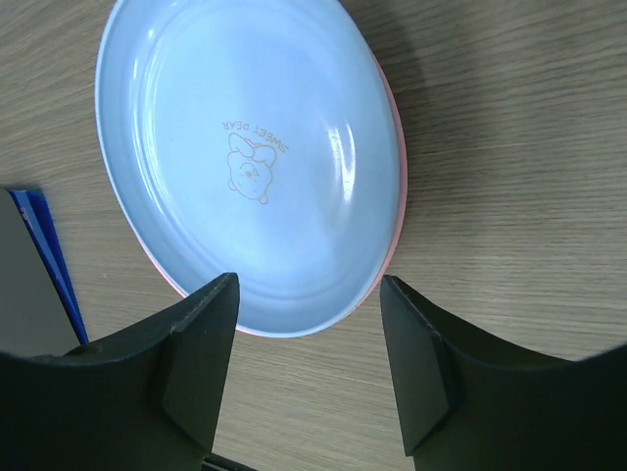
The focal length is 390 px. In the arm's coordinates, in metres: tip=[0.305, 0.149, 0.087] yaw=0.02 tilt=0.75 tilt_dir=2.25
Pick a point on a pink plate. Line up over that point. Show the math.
Pink plate: at (396, 177)
Going straight down, the gripper lands at: (359, 245)
Error right in the picture ≈ 0.021 m
Error up in the picture ≈ 0.038 m
Picture right, in the arm's axes = (cos(yaw), sin(yaw)) = (cos(0.02), sin(0.02)) = (1.000, 0.020)
Picture up, in the arm's axes = (-sin(yaw), cos(yaw)) = (-0.020, 1.000)
Move = error right × picture right + error up × picture up = 0.021 × (1.000, 0.020) + 0.038 × (-0.020, 1.000) = (0.020, 0.038) m
Target = tip + move = (0.305, 0.149) + (0.020, 0.038) = (0.325, 0.187) m
Length of the move = √(0.020² + 0.038²) = 0.043 m
Already lined up (within 0.02 m)? 0.043 ≥ 0.02, so no
